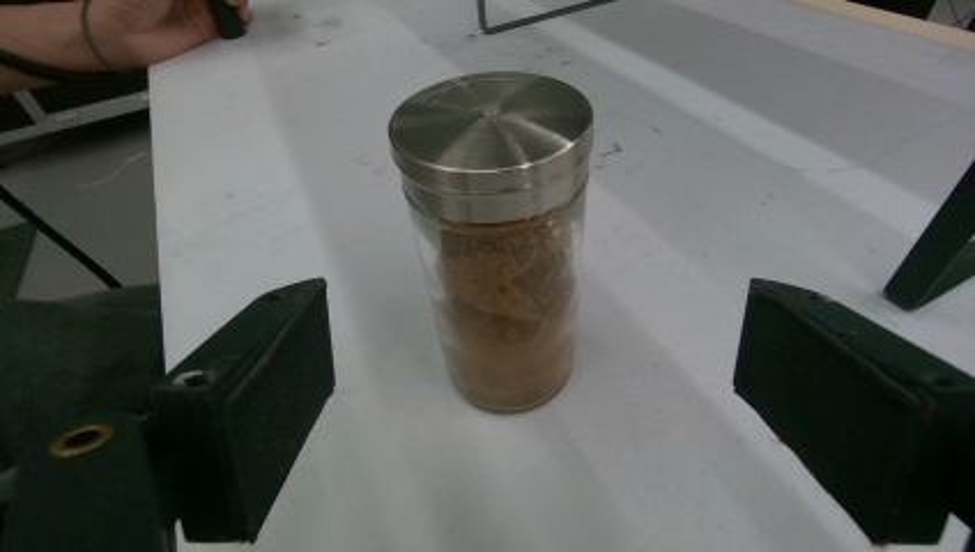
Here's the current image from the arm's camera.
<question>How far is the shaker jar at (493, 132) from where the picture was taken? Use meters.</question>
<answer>0.113 m from the camera.</answer>
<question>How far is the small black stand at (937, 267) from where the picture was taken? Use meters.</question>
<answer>0.172 m from the camera.</answer>
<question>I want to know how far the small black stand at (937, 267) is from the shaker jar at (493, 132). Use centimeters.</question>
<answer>I get 16.8 cm.</answer>
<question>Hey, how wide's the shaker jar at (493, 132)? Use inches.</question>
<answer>1.7 in</answer>
